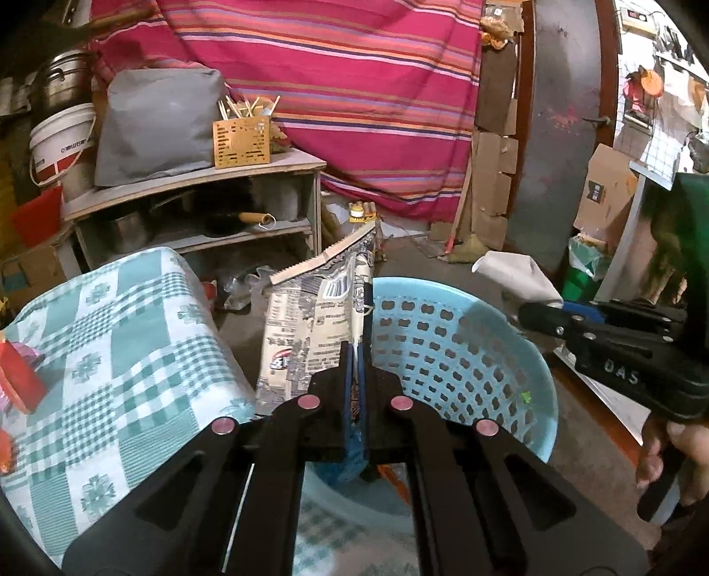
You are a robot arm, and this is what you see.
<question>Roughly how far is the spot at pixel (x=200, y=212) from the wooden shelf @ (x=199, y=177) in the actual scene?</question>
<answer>~0.25m</answer>
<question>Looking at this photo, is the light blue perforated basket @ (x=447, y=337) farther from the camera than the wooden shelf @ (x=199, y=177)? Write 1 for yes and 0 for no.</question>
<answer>0</answer>
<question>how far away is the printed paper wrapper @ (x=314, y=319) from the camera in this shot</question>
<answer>The depth is 0.14m.</answer>
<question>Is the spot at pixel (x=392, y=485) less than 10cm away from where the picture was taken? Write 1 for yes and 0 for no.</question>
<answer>0</answer>
